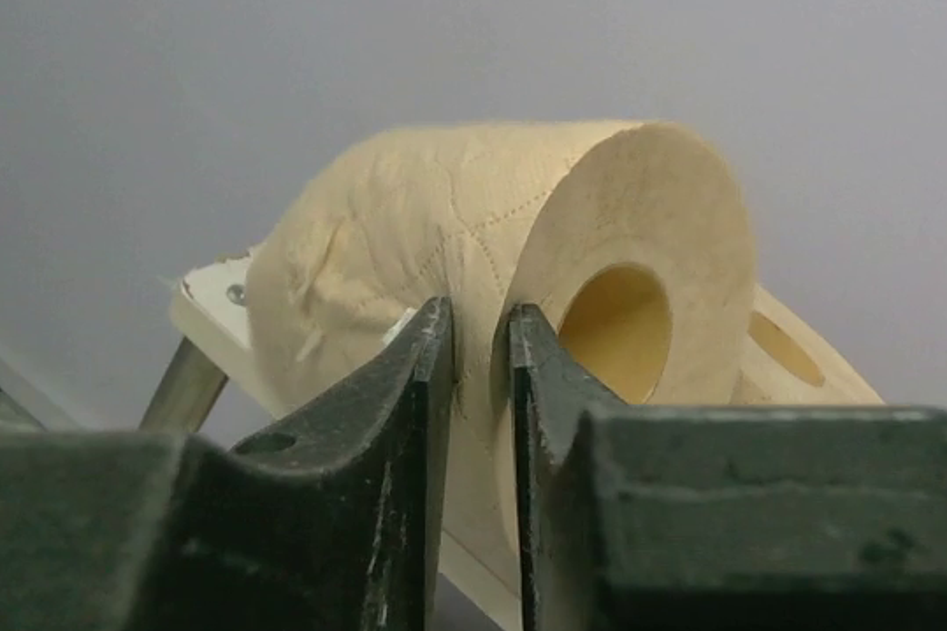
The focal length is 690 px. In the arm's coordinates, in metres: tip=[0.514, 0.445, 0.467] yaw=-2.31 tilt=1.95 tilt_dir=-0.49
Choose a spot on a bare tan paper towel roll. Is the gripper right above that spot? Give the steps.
Bare tan paper towel roll: pixel (610, 225)
Spot straight below the gripper: (497, 308)
Error right in the picture ≈ 0.017 m
Error up in the picture ≈ 0.018 m
Picture right, in the arm's axes = (cos(yaw), sin(yaw)) = (cos(-2.31), sin(-2.31)) = (-0.674, -0.739)
Picture up, in the arm's axes = (-sin(yaw), cos(yaw)) = (0.739, -0.674)
Move = error right * picture right + error up * picture up = 0.017 * (-0.674, -0.739) + 0.018 * (0.739, -0.674) = (0.002, -0.025) m
Target = tip + move = (0.514, 0.445) + (0.002, -0.025) = (0.516, 0.420) m
Distance to move = sqrt(0.002^2 + (-0.025)^2) = 0.025 m
Lined up (within 0.02 m)? 0.025 >= 0.02, so no
